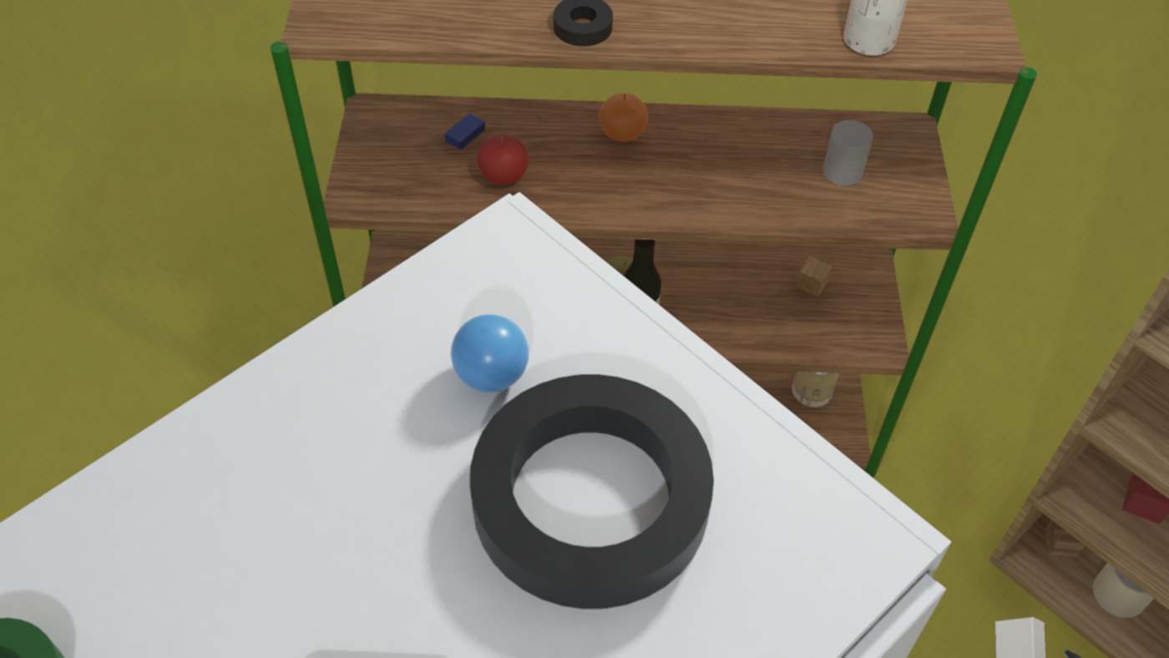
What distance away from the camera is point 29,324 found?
7.577 ft

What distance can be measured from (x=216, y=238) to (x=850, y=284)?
1.281m

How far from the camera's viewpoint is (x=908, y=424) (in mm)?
2199

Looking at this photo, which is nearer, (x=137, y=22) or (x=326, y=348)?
(x=326, y=348)

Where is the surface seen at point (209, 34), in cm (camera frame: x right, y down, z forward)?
(-88.7, -69.5, 284.0)

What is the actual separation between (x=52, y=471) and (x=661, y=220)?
120.4cm

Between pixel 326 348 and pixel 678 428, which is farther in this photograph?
pixel 326 348

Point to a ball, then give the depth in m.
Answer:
(489, 352), 0.590 m

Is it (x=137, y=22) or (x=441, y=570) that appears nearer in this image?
(x=441, y=570)

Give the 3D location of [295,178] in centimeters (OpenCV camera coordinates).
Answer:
(-61.6, -32.1, 255.7)

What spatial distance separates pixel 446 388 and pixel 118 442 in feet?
5.641

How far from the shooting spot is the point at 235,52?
280.3cm

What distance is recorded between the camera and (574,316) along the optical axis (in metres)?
0.650

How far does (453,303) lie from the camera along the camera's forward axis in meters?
0.655

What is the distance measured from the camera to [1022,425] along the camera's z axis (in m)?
2.201

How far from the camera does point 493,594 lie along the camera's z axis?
55.1 cm

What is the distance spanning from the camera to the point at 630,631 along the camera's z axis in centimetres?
54.1

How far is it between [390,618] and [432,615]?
0.019 meters
